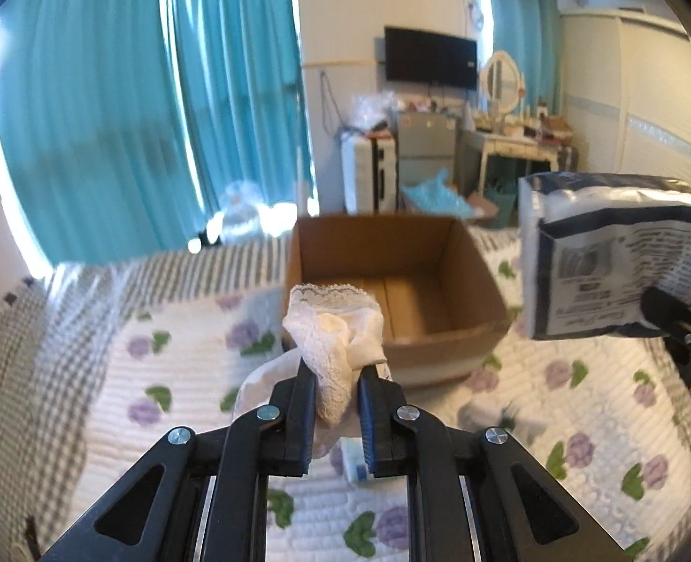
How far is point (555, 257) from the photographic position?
4.11 inches

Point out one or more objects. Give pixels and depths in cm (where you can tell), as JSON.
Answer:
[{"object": "white lace-trimmed cloth", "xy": [332, 330]}, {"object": "small packet", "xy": [354, 457], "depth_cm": 23.2}, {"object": "floral quilt", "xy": [173, 368], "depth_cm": 31.6}, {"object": "open cardboard box", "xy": [398, 292], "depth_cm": 40.8}]

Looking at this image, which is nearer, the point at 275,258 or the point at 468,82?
the point at 275,258

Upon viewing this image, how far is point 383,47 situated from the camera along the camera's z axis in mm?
1504

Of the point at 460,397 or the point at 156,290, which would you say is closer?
the point at 460,397

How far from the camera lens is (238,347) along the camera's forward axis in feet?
1.137

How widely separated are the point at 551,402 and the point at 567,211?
293 mm

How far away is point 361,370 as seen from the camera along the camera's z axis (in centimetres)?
9.8

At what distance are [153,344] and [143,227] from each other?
1.271 metres

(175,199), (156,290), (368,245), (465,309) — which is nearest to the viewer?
(465,309)

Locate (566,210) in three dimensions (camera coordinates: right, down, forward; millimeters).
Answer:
(98, -32, 98)

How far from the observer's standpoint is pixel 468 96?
1738mm

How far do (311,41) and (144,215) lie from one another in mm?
1555

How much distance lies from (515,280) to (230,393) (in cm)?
43.9

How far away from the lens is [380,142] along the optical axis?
1562 mm

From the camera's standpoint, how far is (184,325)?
0.373m

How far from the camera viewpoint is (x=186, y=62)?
1.375m

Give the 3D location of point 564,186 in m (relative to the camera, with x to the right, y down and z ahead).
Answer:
(0.103, -0.044, 0.102)
